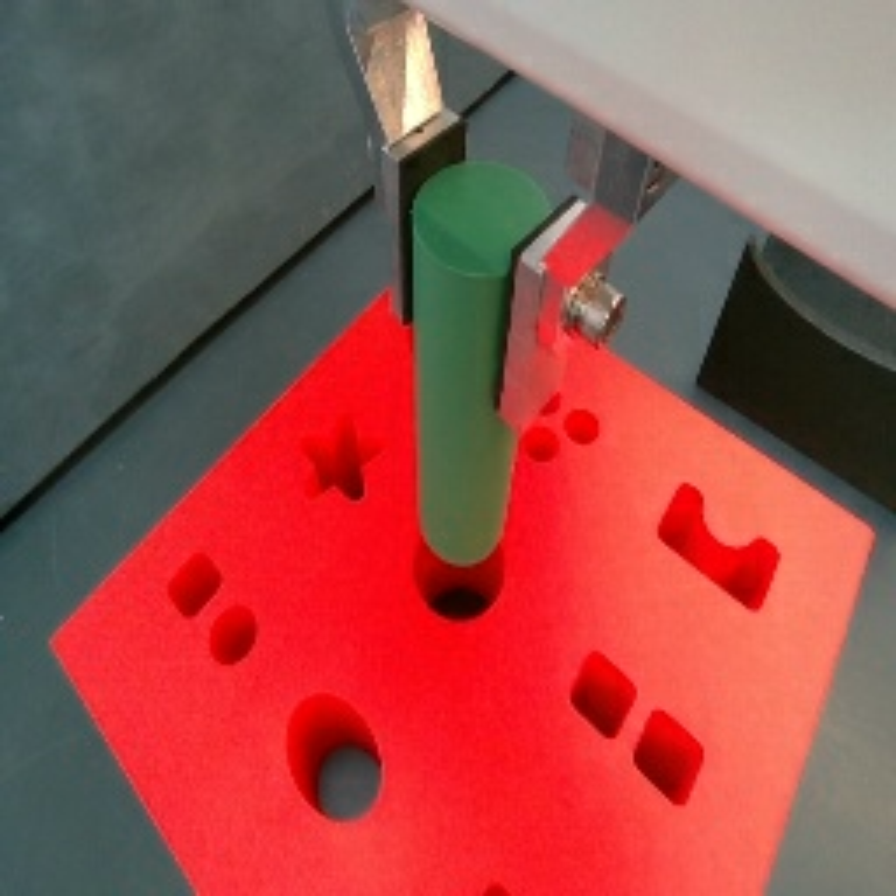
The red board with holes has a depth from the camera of 7.6 inches.
